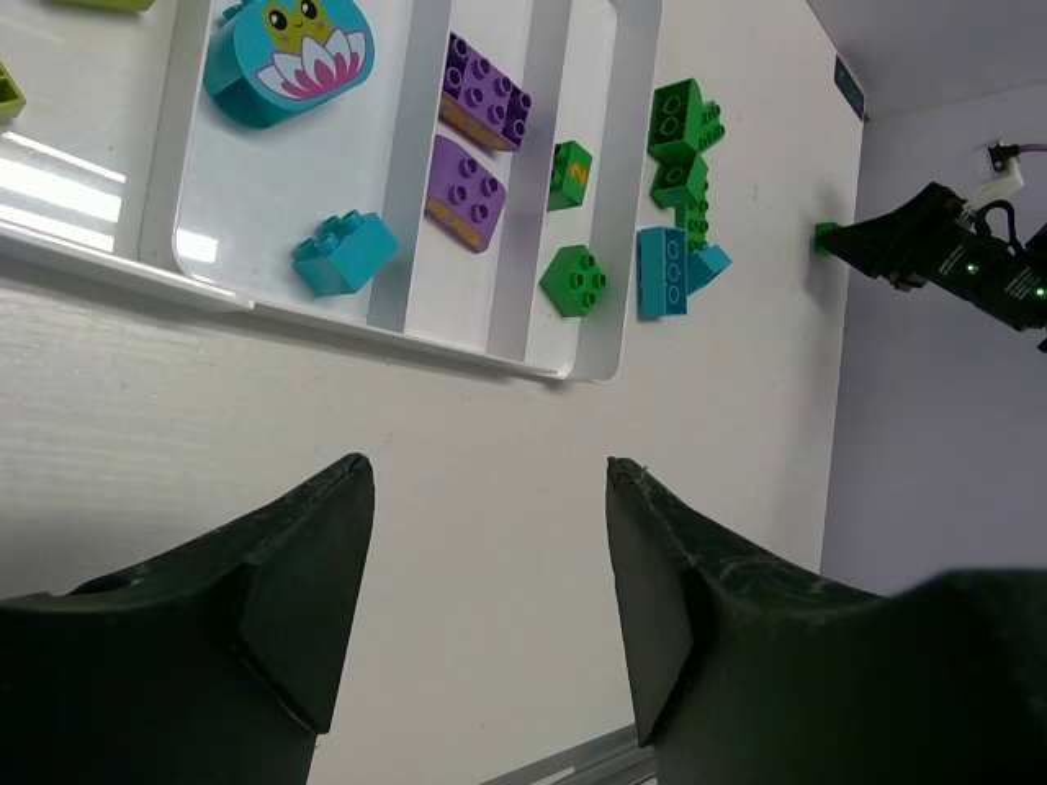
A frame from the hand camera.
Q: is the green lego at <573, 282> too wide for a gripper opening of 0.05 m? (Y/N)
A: N
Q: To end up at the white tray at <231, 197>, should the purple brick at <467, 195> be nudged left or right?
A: left
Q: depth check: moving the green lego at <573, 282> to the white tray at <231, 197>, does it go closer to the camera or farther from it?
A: closer
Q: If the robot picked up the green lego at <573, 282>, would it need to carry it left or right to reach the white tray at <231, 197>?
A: left
